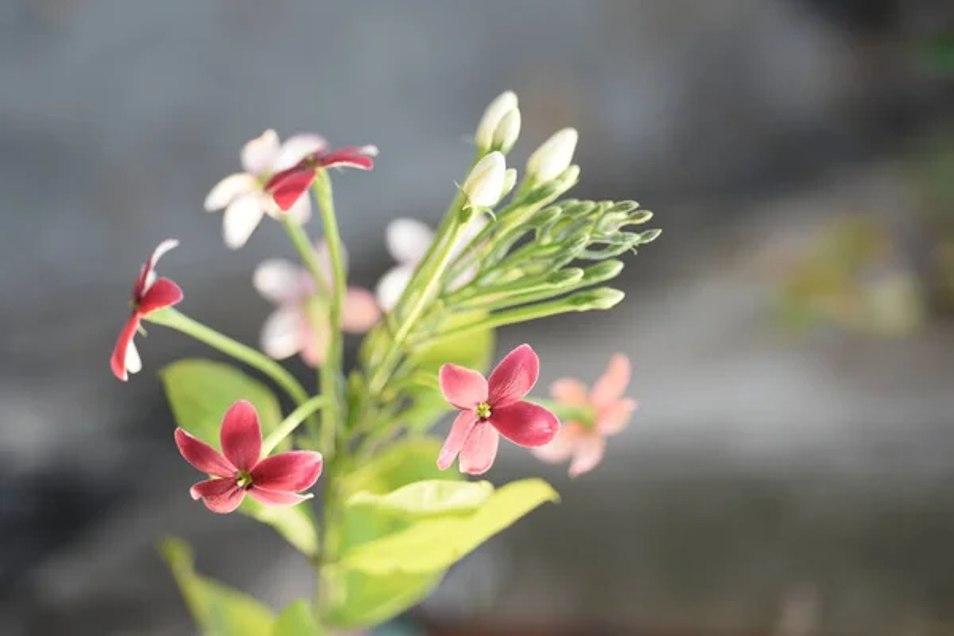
Prompt: For a 2 cm opening, is the flower petal seen at (288, 471) narrow enough?
a: Yes
b: No
Response: a

Prompt: Please determine how far apart the flower petal seen at (288, 471) and the green leaf seen at (447, 533) are.
a: 19.0 cm
b: 6.4 cm
c: 9.2 cm
d: 13.2 cm
Response: b

Prompt: Roughly how long would you say the flower petal seen at (288, 471) is?
Response: 1.6 cm

Prompt: I'd like the distance from the camera to the white flower seen at (253, 182).
a: 79.6 cm
b: 38.6 cm
c: 18.7 cm
d: 164.1 cm
Response: b

Prompt: Estimate how far from the lens the green leaf seen at (447, 533) is.
a: 38.3 cm
b: 75.9 cm
c: 19.3 cm
Response: a

